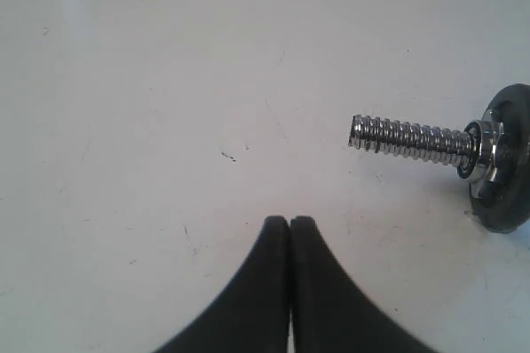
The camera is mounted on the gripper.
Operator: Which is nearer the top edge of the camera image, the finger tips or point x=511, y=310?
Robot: The finger tips are closer to the top edge than point x=511, y=310.
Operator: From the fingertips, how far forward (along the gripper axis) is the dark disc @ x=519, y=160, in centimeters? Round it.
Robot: About 10 cm along the axis.
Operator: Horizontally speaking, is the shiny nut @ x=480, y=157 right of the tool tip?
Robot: Yes
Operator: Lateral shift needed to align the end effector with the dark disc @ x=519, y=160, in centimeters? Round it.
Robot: Should be 12 cm right.
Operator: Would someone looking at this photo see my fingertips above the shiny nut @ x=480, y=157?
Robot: No.
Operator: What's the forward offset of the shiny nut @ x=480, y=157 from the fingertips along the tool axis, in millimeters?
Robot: The shiny nut @ x=480, y=157: 118 mm.
